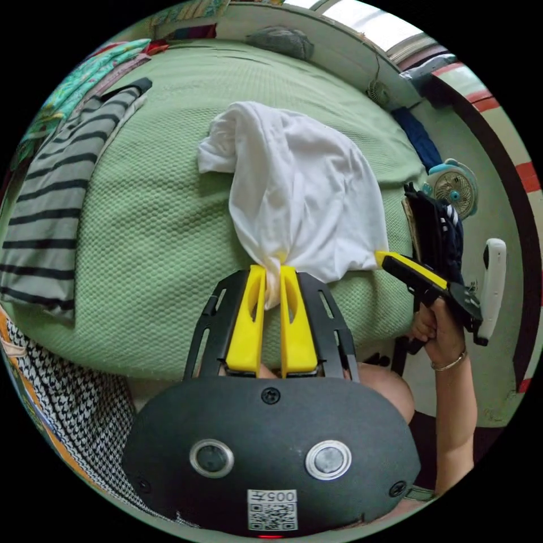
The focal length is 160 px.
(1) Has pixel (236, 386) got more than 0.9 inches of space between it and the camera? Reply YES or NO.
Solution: YES
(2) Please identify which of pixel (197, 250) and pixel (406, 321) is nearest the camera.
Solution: pixel (197, 250)
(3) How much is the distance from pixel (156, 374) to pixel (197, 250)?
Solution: 7.4 inches
